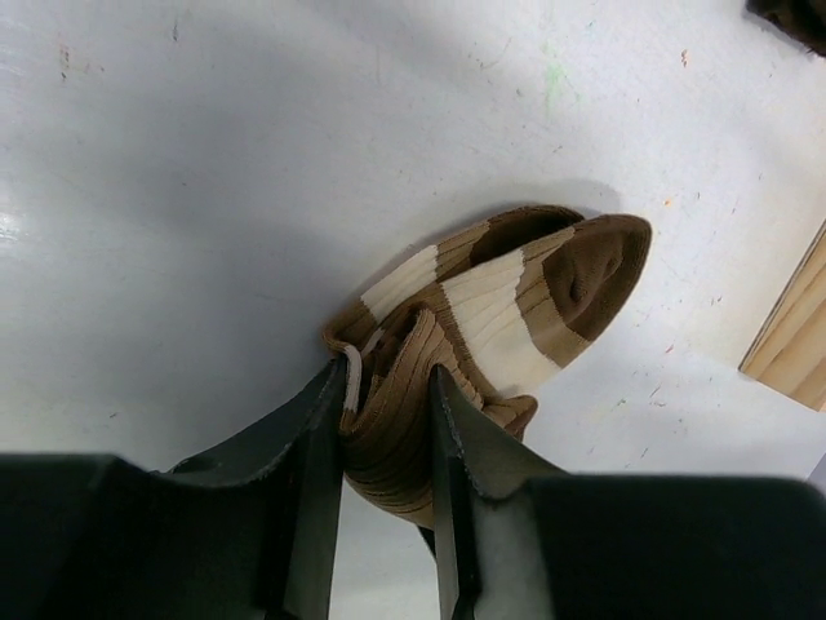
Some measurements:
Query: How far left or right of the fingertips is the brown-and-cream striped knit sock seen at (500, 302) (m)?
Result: 0.034 metres right.
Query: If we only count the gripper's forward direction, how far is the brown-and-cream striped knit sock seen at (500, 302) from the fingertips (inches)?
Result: 1.0 inches.
